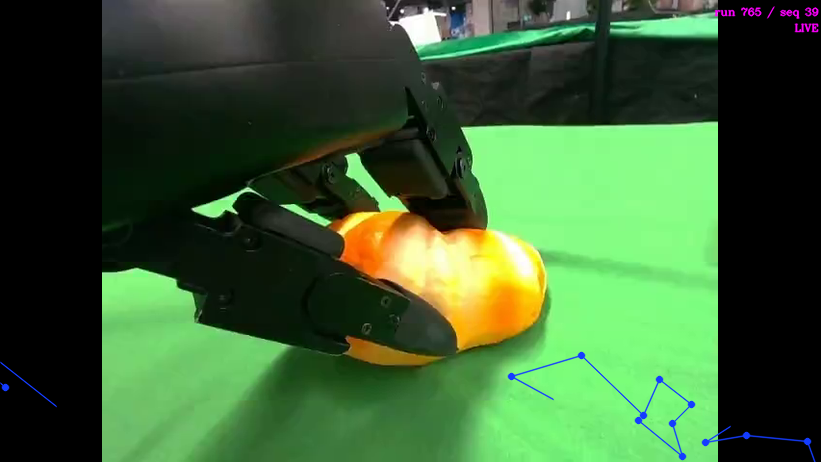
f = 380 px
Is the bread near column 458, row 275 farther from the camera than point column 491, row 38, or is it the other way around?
Farther: point column 491, row 38
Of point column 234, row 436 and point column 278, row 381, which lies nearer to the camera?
Point column 234, row 436 is closer.
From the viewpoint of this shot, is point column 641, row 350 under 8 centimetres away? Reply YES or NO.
NO
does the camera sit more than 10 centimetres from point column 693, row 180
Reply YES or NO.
YES
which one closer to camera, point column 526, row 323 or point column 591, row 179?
That would be point column 526, row 323.
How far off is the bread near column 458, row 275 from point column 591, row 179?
roughly 22.1 centimetres
